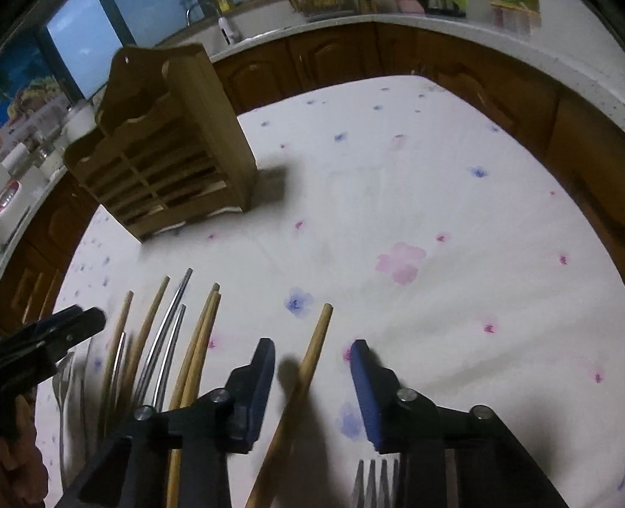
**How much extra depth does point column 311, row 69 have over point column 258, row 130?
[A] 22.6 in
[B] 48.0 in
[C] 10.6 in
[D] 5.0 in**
[A]

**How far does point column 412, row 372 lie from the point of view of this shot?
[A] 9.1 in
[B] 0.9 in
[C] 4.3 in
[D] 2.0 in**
[C]

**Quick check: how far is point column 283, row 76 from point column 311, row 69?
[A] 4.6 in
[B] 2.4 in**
[A]

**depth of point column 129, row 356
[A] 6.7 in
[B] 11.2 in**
[A]

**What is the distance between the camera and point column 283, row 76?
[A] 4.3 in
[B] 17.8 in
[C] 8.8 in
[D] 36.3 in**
[D]

